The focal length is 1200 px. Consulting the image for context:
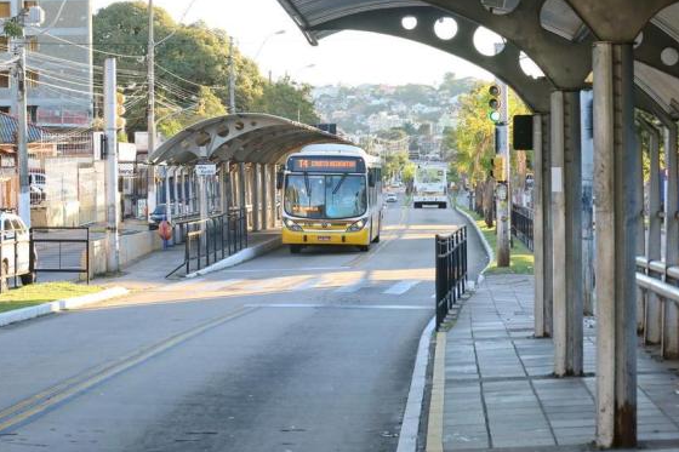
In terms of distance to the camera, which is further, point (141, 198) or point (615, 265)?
point (141, 198)

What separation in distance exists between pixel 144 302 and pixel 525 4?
45.3 feet

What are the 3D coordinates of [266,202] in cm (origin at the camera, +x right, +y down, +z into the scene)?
(-328, -103, 5377)

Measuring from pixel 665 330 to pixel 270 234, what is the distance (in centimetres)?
3609

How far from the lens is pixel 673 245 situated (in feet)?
43.5

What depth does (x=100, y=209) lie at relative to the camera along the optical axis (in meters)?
59.3

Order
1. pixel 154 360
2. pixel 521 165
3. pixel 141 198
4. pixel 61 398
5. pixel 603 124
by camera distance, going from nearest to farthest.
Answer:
pixel 603 124
pixel 61 398
pixel 154 360
pixel 521 165
pixel 141 198

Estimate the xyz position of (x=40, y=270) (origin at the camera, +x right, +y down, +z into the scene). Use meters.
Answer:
(-6.78, 1.02, 27.24)

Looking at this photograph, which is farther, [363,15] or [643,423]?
[363,15]

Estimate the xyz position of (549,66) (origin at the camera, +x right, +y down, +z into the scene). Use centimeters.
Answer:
(213, -162, 1216)

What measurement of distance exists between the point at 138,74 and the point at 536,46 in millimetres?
67133

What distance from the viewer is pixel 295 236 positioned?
127 ft

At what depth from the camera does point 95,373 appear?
13744 millimetres

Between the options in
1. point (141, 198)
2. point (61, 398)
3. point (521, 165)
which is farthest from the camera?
point (141, 198)

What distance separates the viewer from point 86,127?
6674cm

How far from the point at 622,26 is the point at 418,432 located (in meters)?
3.73

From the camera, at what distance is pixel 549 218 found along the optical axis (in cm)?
1478

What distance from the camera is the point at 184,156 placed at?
39.1 meters

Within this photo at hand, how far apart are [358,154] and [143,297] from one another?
14.6m

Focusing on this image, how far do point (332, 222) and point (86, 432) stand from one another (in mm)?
28116

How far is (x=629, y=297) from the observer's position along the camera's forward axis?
8.85 metres

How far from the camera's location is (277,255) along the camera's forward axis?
132ft
